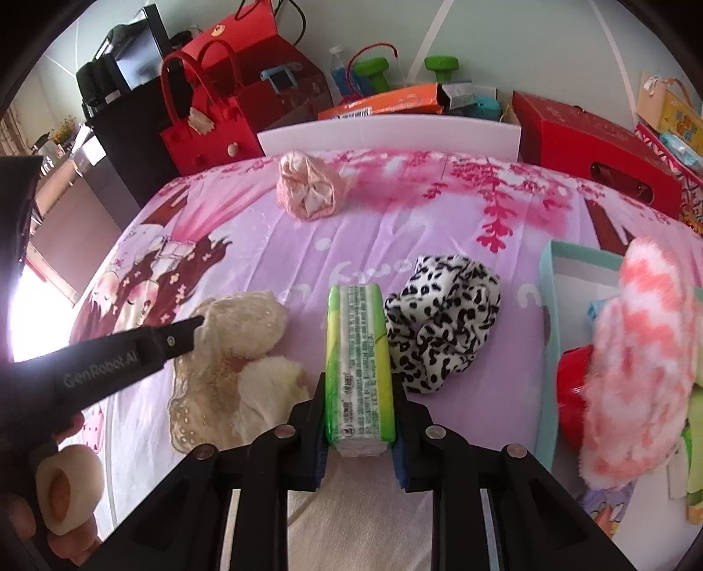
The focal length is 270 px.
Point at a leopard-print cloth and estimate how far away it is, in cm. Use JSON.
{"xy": [440, 319], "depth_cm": 12.8}
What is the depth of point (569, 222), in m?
0.18
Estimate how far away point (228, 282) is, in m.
0.21
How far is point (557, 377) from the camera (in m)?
0.09
